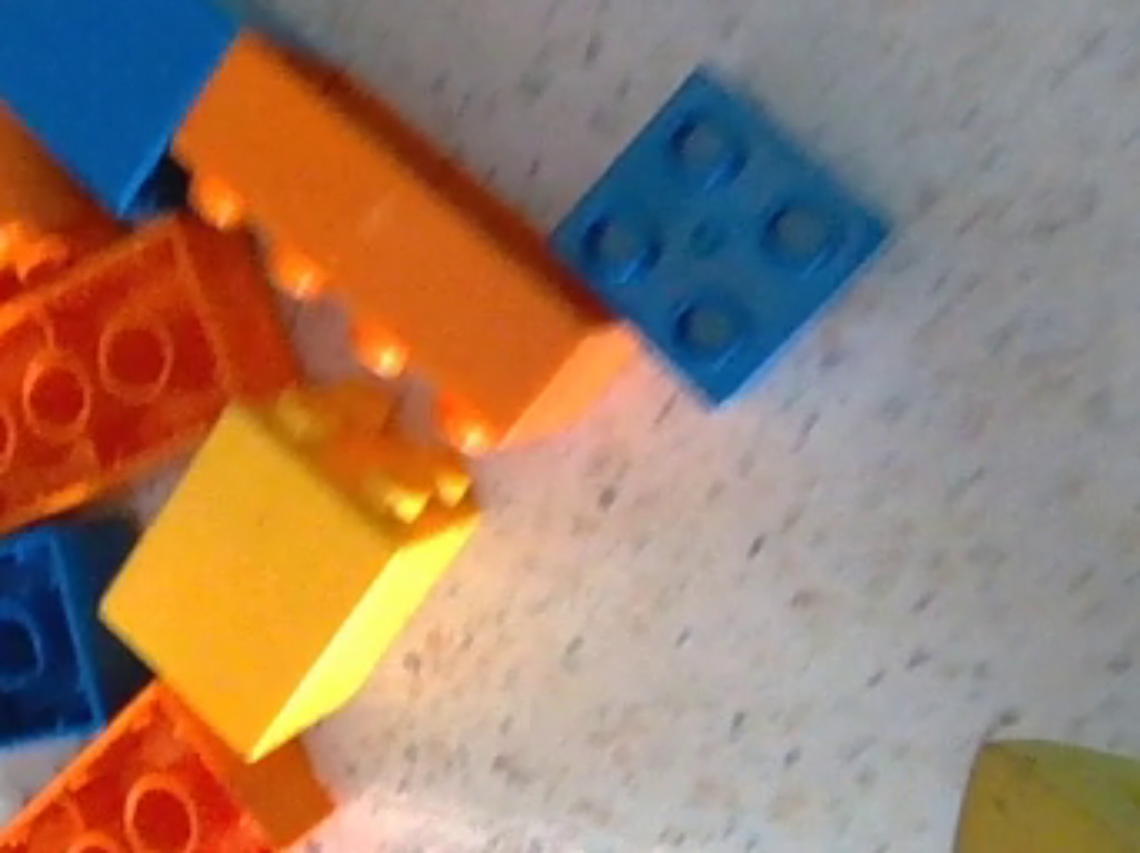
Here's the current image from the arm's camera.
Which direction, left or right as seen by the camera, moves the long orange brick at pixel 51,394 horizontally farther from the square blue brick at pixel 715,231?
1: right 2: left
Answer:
2
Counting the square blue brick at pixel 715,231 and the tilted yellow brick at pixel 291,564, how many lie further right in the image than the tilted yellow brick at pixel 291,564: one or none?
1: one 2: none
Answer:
1
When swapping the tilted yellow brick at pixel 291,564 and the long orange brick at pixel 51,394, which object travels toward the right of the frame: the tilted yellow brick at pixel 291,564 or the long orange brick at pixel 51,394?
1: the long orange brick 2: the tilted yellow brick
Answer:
1
